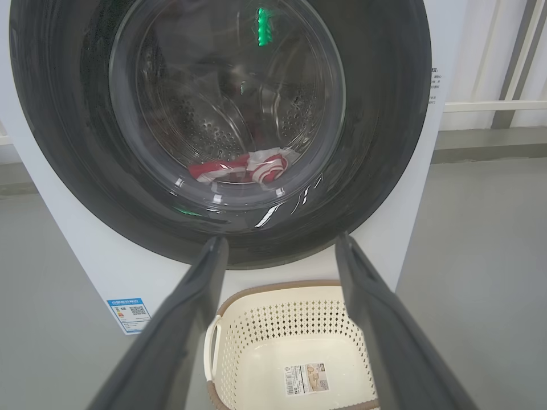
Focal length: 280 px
Q: Is the point at (494, 174) or the point at (227, 341) the nearer one?
A: Pretty sure it's the point at (227, 341).
Q: Is the point at (530, 123) or the point at (152, 49) the nearer one?
A: Pretty sure it's the point at (152, 49).
Q: Is the point at (447, 201) or the point at (461, 103) the nearer one?
A: Pretty sure it's the point at (447, 201).
Q: What's the distance from my viewpoint to the point at (232, 169)?
A: 49.6 centimeters from the camera.
